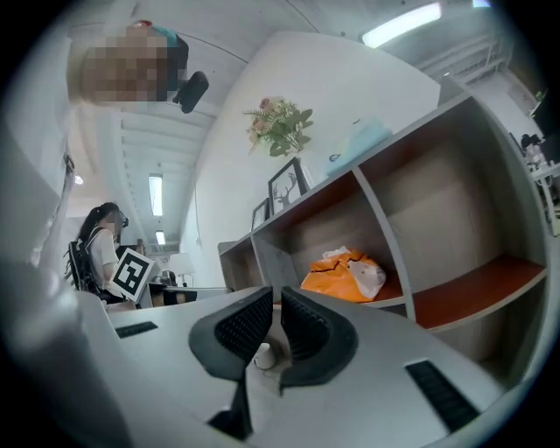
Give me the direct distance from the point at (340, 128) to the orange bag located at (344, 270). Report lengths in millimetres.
distance from the point at (340, 128) to the orange bag located at (344, 270) is roughly 378 millimetres

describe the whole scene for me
It's a bright indoor room with white walls and strip lights on the ceiling, seen through a wide fisheye lens. A grey shelving unit on the right has flowers and framed pictures on top and an orange and white bundle inside. On the left, a person with dark hair wears a backpack next to a board with a black and white square marker.

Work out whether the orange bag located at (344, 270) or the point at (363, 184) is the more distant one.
In this photo, of the orange bag located at (344, 270) and the point at (363, 184), the more distant one is the orange bag located at (344, 270).

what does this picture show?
A fisheye view past a black two-finger gripper toward a grey shelf unit with reddish-brown shelves, with people in the room behind it.

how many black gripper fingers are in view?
There are two black gripper fingers.

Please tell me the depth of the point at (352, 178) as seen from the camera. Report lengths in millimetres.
The distance from the camera to the point at (352, 178) comes out to 219 millimetres.

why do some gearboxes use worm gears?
They give a large speed reduction in a compact space and often resist being back-driven.

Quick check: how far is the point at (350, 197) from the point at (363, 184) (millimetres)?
A string stretched from the point at (350, 197) to the point at (363, 184) would measure 142 millimetres.

